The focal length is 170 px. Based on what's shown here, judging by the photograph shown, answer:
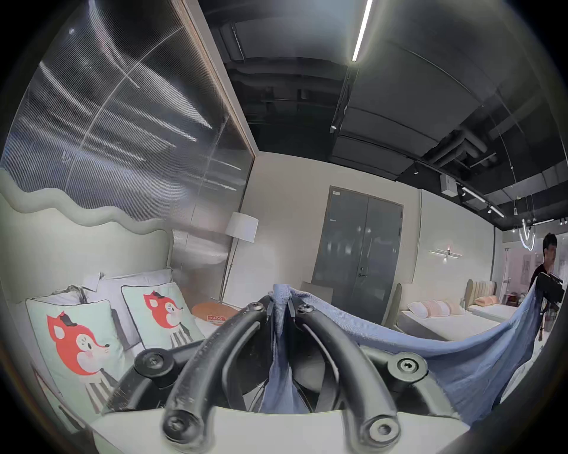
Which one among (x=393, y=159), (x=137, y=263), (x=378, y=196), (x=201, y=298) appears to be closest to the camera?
(x=137, y=263)

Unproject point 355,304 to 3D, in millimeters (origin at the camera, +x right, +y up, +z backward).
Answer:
(1175, -1290, -2430)

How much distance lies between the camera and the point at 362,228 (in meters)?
2.586

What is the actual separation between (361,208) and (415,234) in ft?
4.011

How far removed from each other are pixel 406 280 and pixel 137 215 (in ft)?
11.993

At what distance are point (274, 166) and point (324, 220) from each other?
1.264 m

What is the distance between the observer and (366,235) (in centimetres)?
256.8

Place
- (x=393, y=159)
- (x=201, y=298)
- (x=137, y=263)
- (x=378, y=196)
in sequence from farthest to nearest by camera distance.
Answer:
(x=378, y=196)
(x=393, y=159)
(x=201, y=298)
(x=137, y=263)

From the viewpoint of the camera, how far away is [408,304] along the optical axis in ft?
6.876

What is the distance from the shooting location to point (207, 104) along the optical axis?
3.995 feet

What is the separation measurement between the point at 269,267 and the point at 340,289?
119.3 cm

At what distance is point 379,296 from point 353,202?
5.531 feet

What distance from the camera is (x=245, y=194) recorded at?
2755mm

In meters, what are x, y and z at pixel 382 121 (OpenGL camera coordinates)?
(1.157, 1.233, -1.507)

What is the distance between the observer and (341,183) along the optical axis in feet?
8.863

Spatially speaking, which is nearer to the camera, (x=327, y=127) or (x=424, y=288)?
(x=424, y=288)

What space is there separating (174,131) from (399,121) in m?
2.244

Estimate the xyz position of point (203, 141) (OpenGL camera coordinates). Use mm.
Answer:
(-774, 814, -1354)

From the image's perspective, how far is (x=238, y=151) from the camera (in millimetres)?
2205

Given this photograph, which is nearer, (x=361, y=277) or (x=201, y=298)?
(x=201, y=298)

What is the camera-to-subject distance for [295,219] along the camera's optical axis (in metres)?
2.655

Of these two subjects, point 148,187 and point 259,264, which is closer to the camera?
point 148,187

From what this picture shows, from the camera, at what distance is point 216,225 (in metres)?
2.005
